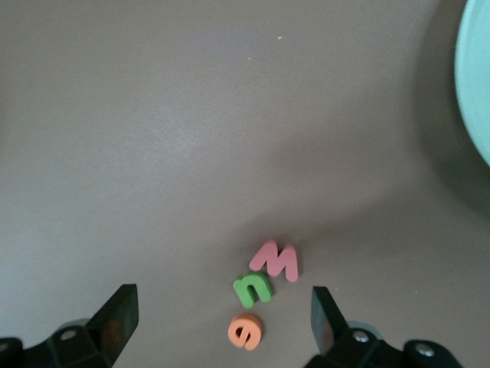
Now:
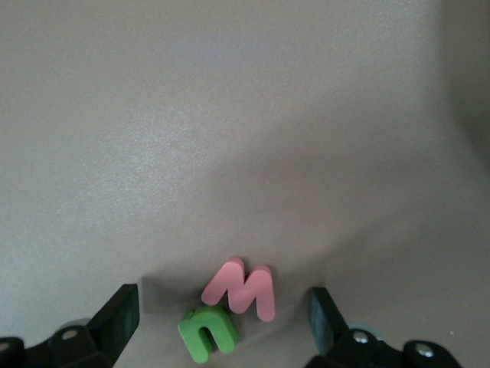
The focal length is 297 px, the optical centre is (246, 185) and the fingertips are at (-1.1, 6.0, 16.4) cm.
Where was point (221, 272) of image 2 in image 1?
[262, 249]
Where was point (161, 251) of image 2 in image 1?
[214, 225]
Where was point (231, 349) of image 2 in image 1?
[269, 299]
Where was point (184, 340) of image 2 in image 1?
[237, 293]
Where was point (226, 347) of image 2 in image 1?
[265, 298]
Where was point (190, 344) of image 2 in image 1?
[241, 295]
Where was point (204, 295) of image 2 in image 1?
[251, 264]
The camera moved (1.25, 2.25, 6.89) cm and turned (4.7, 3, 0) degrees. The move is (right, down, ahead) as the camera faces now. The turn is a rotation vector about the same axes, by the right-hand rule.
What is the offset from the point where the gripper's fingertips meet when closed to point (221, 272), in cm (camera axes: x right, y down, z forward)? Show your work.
Match in image 1: (262, 249)
Lens distortion: small
Without the rotation = (262, 249) rotated by (-4.7, -3, 0) degrees = (247, 275)
Parallax in x = 247 − 221 = 26 px
Pixels from centre = 247 − 246 = 1 px
Depth = (focal length × move right − pixels from centre × move ahead) ÷ parallax = (297 × 1.25 − 1 × 6.89) ÷ 26 = (371.25 − 6.89) ÷ 26 = 364.36 ÷ 26 = 14.0 cm
Right of the camera = (x − centre x) × depth ÷ focal length = (221 − 246) × 14.0 ÷ 297 = -1.2 cm
Down from the camera = (y − centre y) × depth ÷ focal length = (272 − 185) × 14.0 ÷ 297 = 4.1 cm
Offset = (right, down, depth) − fingertips = (-1.2, 4.1, 14.0) − (-1.1, 6.0, 16.4) = (-0.1, -1.9, -2.4) cm
Between the fingers? no
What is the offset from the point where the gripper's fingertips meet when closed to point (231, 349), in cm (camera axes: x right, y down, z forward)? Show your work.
Match in image 1: (269, 299)
Lens distortion: small
Without the rotation = (269, 299) rotated by (-4.7, -3, 0) degrees = (254, 328)
Parallax in x = 254 − 231 = 23 px
Pixels from centre = 254 − 246 = 8 px
Depth = (focal length × move right − pixels from centre × move ahead) ÷ parallax = (297 × 1.25 − 8 × 6.89) ÷ 23 = (371.25 − 55.12) ÷ 23 = 316.13 ÷ 23 = 13.7 cm
Right of the camera = (x − centre x) × depth ÷ focal length = (231 − 246) × 13.7 ÷ 297 = -0.7 cm
Down from the camera = (y − centre y) × depth ÷ focal length = (349 − 185) × 13.7 ÷ 297 = 7.6 cm
Offset = (right, down, depth) − fingertips = (-0.7, 7.6, 13.7) − (-1.1, 6.0, 16.4) = (0.4, 1.6, -2.7) cm
Between the fingers? maybe
